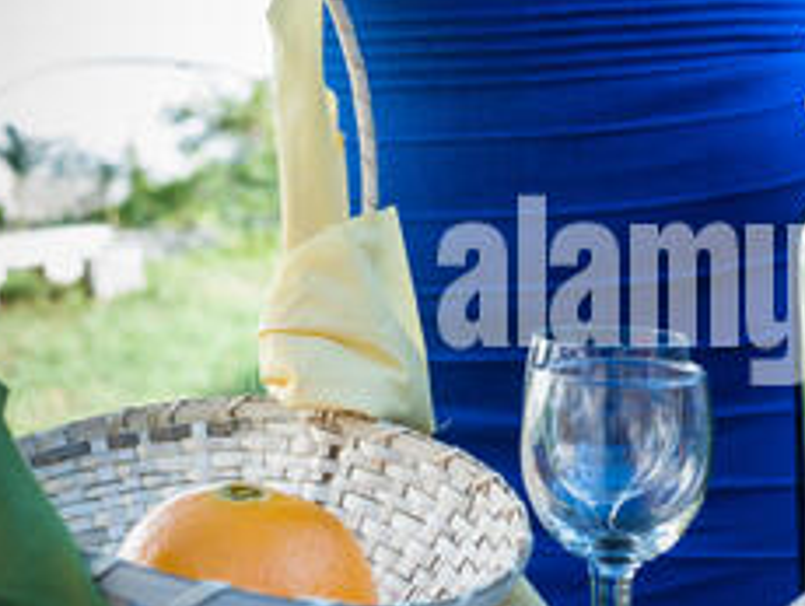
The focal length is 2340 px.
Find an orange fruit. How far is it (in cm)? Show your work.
Position in the image: (253, 544)
Endpoints: (138, 523), (369, 565)
Apparent size = sqrt((369 - 138)^2 + (565 - 523)^2) = 235 px
Physical size ≈ 8.9 cm
Depth = focal length * physical size / apparent size = 2340 * 8.9 / 235 = 88.6 cm
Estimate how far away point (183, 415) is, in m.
1.052
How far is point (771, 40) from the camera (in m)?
1.385
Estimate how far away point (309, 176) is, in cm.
107.2
